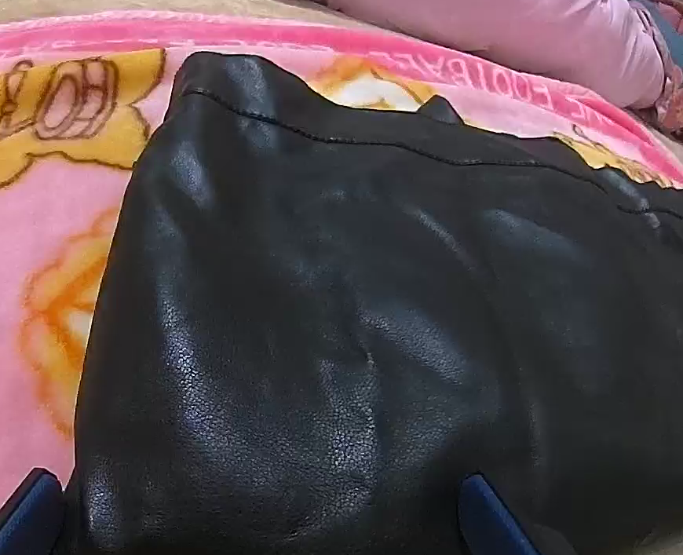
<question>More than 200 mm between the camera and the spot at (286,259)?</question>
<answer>No</answer>
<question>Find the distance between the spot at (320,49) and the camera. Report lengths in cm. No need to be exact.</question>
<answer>Roughly 48 cm.</answer>
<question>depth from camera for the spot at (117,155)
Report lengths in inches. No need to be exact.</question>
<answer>It's roughly 10 in from the lens.</answer>
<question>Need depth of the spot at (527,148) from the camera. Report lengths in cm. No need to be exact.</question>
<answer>About 27 cm.</answer>
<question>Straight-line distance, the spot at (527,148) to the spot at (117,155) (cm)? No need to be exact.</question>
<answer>Estimated: 24 cm.</answer>
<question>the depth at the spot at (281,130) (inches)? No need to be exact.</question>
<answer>Looks like 8 in.</answer>
